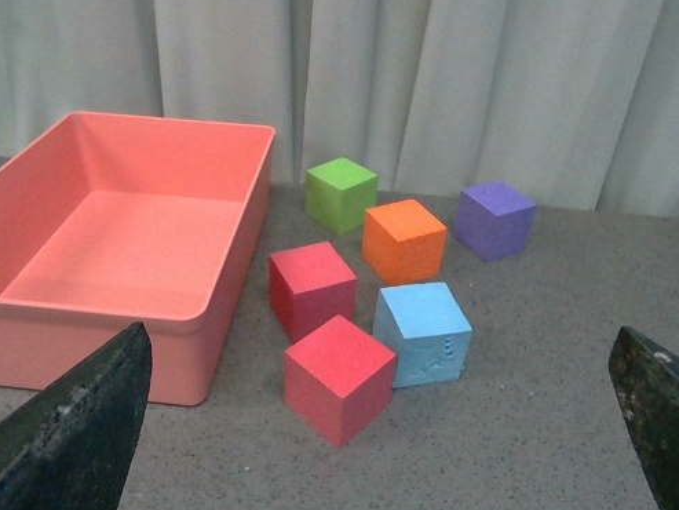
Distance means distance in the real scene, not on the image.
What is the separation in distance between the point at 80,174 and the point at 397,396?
18.09 inches

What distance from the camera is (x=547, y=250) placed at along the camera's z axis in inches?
25.47

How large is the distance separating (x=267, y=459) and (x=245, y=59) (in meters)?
0.459

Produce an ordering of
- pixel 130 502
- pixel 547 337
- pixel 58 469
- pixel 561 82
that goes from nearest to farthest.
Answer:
1. pixel 58 469
2. pixel 130 502
3. pixel 547 337
4. pixel 561 82

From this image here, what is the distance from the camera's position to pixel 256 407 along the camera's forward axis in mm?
430

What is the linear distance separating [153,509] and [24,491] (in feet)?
1.096

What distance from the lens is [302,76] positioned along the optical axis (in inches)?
26.45

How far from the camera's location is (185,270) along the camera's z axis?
56.0 centimetres

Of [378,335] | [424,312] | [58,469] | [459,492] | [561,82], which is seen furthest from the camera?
[561,82]

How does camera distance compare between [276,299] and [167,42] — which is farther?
[167,42]

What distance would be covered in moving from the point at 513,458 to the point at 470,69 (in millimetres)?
416

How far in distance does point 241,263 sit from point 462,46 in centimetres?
34.0

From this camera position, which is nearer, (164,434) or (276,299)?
(164,434)

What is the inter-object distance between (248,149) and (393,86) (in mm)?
192

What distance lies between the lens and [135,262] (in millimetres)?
566

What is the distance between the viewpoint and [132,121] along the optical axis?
625 mm

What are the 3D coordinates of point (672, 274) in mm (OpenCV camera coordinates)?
(374, 22, 623)

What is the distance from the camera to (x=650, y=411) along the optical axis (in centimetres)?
9.0

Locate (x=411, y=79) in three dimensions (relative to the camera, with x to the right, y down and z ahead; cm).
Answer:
(8.6, -21.0, 65.6)

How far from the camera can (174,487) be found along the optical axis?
37.1 centimetres

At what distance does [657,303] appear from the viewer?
575 mm

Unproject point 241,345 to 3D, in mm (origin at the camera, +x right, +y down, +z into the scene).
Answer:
(-86, 79, 484)

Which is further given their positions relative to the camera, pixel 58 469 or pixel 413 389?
pixel 413 389
